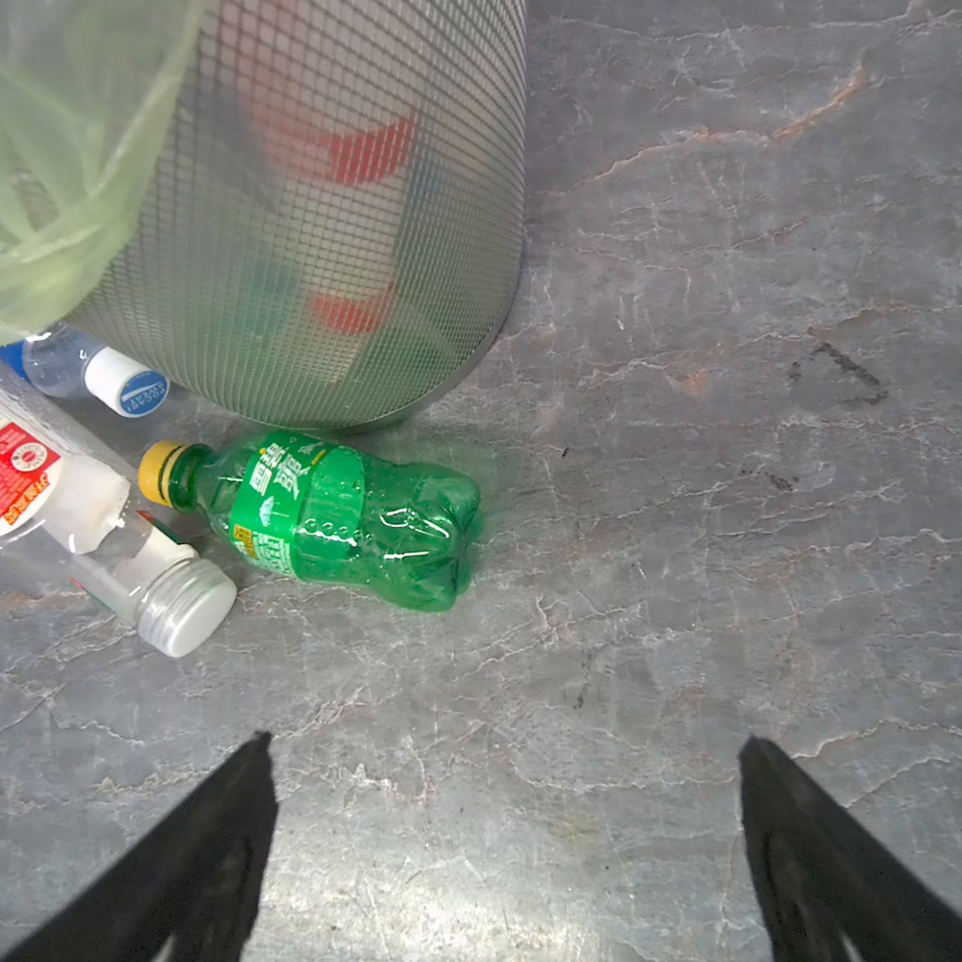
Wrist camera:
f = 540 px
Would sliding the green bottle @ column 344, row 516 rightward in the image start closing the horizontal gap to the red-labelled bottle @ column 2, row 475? No
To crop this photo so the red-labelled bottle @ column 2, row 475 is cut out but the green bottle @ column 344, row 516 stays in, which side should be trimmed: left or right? Left
